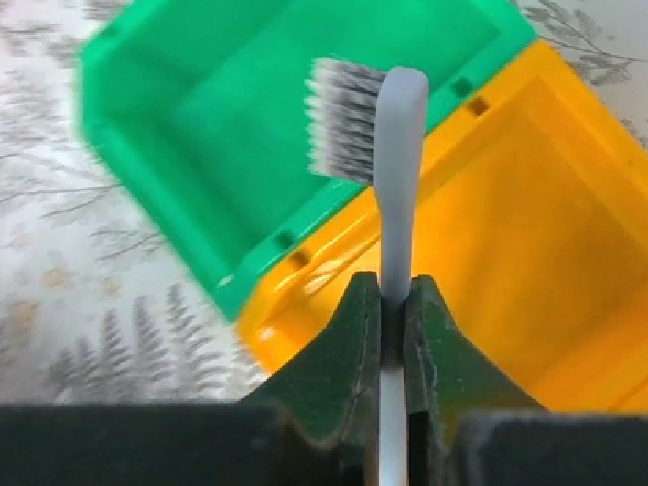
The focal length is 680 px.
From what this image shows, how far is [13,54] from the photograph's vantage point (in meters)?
0.379

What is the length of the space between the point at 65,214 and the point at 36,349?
7.2cm

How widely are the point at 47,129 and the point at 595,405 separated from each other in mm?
302

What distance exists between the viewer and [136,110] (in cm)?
33.9

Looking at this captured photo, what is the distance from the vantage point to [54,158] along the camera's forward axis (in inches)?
14.70

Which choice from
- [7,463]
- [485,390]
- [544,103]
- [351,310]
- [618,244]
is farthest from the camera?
[618,244]

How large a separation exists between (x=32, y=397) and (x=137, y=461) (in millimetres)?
376

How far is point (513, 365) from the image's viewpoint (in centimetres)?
31.7

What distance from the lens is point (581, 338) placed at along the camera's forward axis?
1.014 feet

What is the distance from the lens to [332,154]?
0.358ft

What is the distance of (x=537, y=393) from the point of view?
30.7 centimetres

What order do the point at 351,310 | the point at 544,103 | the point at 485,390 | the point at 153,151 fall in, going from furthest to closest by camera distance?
1. the point at 153,151
2. the point at 544,103
3. the point at 351,310
4. the point at 485,390

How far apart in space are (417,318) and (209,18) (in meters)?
0.240

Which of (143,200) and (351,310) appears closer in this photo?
(351,310)

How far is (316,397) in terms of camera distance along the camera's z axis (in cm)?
8.3

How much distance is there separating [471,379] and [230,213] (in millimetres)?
270

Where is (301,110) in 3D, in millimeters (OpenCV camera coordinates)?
(-11, -66, 342)

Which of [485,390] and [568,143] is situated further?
[568,143]

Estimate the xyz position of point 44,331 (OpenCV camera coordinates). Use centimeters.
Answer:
(-14.4, 4.5, 37.4)

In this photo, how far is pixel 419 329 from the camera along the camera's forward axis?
10.7 centimetres

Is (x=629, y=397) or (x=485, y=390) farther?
(x=629, y=397)

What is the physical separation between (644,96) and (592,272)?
0.289ft

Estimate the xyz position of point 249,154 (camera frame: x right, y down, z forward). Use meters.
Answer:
(-0.037, -0.045, 0.348)
